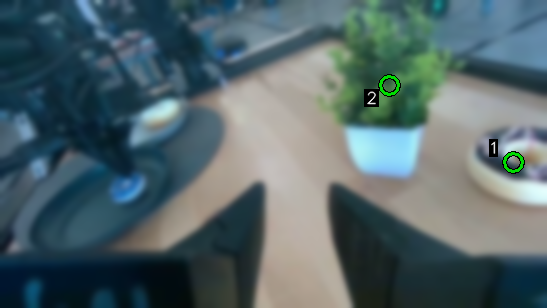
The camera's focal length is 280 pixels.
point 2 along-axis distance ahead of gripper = 136 mm
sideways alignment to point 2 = right: 84 mm
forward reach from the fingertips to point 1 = 114 mm
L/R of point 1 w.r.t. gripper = right
